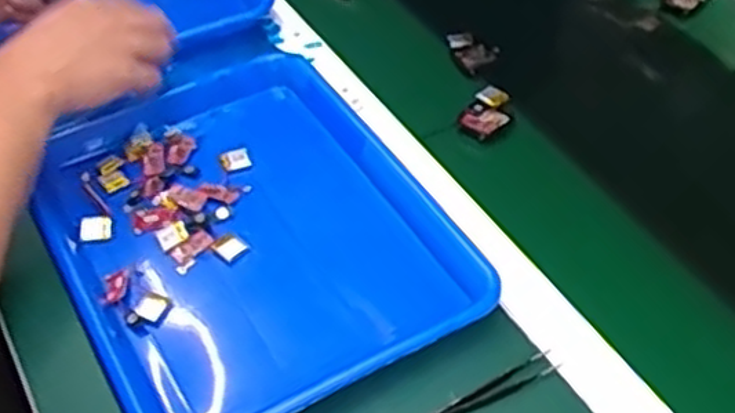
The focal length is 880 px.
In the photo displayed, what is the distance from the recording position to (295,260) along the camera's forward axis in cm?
63.3

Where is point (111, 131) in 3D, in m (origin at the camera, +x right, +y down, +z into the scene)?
(-0.203, -0.059, 0.716)

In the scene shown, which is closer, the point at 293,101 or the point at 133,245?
the point at 133,245

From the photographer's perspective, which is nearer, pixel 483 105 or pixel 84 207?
pixel 84 207

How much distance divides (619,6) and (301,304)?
86.0 cm

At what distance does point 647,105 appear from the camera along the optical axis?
128.6 centimetres

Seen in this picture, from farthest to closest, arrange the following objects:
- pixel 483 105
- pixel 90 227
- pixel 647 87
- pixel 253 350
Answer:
pixel 647 87 → pixel 483 105 → pixel 90 227 → pixel 253 350

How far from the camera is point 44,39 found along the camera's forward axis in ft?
2.06

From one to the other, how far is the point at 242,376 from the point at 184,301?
2.87 inches

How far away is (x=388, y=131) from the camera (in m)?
0.76

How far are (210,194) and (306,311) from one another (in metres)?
0.13

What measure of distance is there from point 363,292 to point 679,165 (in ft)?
2.16

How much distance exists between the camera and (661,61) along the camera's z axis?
125.9 cm

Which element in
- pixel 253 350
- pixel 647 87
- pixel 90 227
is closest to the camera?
pixel 253 350

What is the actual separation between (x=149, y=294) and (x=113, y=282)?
2.8cm

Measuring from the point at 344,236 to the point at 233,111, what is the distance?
0.17 meters

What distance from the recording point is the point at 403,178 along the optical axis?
2.157 ft

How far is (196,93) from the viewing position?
2.420 ft

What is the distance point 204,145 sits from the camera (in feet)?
2.35

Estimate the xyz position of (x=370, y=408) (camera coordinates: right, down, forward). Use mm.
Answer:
(2, 122, 530)

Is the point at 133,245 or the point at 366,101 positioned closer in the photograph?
the point at 133,245

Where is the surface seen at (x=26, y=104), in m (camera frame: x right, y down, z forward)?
(-0.228, -0.068, 0.607)

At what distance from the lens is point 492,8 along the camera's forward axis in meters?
1.76
